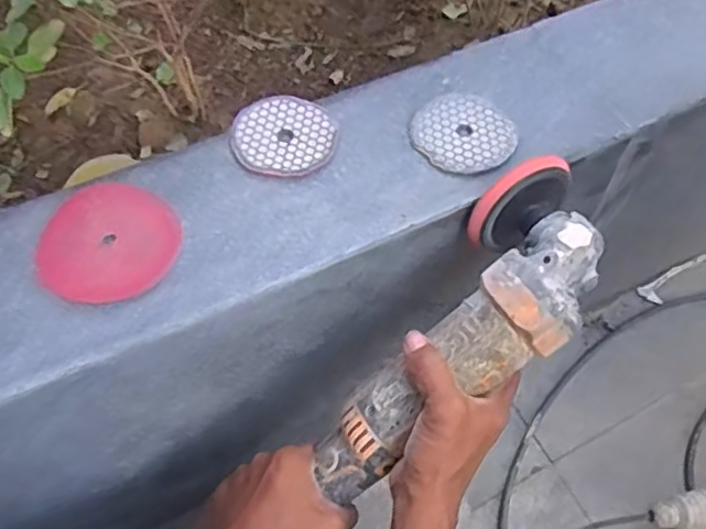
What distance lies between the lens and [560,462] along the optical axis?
0.792m

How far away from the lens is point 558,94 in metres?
0.562

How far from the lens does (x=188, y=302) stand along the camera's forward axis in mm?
465

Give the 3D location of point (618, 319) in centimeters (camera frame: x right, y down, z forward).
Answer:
(36.7, 7.6, 89.1)

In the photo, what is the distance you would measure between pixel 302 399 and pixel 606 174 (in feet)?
1.182

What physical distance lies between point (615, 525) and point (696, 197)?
39.2cm

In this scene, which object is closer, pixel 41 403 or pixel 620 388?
pixel 41 403

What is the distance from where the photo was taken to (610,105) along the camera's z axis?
0.552 m

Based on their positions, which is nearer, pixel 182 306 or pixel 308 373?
pixel 182 306

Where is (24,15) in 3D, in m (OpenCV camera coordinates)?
(-0.235, -0.179, 0.487)

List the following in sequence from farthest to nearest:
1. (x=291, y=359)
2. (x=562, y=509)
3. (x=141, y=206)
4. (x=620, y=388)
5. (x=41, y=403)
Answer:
1. (x=620, y=388)
2. (x=562, y=509)
3. (x=291, y=359)
4. (x=141, y=206)
5. (x=41, y=403)

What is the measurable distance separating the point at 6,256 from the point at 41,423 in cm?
12.0

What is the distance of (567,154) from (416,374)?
21.8cm

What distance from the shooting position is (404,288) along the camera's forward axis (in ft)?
1.856

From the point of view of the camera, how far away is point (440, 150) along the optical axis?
0.527 m

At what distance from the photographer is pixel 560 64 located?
584 millimetres

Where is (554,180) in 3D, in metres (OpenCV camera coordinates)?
(0.160, -0.066, 0.514)

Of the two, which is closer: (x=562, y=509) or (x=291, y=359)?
(x=291, y=359)

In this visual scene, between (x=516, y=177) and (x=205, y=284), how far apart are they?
241 millimetres

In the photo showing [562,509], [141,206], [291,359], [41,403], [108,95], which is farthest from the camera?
[562,509]

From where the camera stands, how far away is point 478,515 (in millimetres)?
765

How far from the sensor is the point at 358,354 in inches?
25.14

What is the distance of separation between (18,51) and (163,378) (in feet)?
0.852
